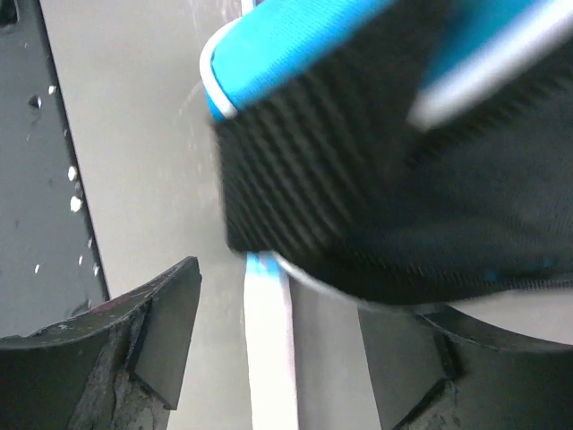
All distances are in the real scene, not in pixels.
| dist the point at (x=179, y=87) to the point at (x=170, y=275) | 11.3cm |
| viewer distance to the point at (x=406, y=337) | 8.8cm |
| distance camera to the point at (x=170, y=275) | 12.0cm |
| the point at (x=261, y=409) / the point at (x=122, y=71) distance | 20.2cm |
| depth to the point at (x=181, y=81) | 18.6cm |
